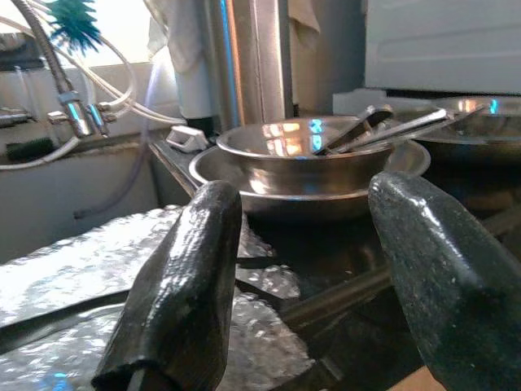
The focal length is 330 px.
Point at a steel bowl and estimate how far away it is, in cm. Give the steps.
Position in the image: (286, 169)
Opposite edges: (231, 159), (389, 153)
Size in the image = √((389 − 231)² + (159 − 153)²) = 158 px
Physical size ≈ 10.9 cm
Depth = focal length × physical size / size in the image = 330 × 10.9 / 158 = 22.8 cm
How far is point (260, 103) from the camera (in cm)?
43.3
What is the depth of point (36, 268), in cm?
14.6
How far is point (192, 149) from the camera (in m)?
0.44
